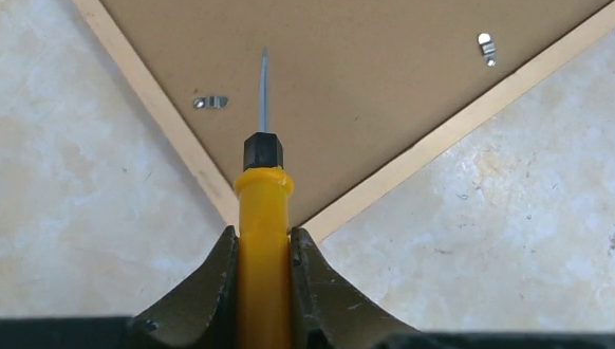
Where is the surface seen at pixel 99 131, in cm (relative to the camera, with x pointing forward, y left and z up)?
(29.3, 13.8, 2.9)

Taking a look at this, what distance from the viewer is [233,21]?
0.299 metres

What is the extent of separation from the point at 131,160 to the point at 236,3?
125 millimetres

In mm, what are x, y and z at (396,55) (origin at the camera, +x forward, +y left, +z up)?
(307, -58, 78)

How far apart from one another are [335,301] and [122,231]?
23.4 centimetres

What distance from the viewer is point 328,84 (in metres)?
0.301

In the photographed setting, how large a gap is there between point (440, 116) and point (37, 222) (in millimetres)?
273

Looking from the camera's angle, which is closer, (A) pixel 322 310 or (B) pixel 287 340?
(A) pixel 322 310

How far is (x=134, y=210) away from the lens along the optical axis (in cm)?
29.1

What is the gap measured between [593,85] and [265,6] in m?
0.230

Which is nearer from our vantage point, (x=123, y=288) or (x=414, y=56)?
(x=123, y=288)

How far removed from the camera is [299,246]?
12.9 centimetres

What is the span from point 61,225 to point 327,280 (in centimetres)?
24.5

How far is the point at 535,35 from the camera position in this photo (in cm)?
31.9

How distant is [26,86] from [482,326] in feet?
1.121

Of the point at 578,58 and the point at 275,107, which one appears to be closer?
the point at 275,107

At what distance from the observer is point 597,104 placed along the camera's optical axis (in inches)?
12.90

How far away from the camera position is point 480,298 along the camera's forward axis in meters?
0.308

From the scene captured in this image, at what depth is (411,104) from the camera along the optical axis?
305 mm

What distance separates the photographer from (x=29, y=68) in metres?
0.292

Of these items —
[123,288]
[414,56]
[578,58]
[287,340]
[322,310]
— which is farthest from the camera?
[578,58]

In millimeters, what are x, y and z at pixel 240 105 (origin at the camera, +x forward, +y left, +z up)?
(294, 44, 45)

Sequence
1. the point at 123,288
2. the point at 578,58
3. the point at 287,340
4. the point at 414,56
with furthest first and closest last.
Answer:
1. the point at 578,58
2. the point at 414,56
3. the point at 123,288
4. the point at 287,340
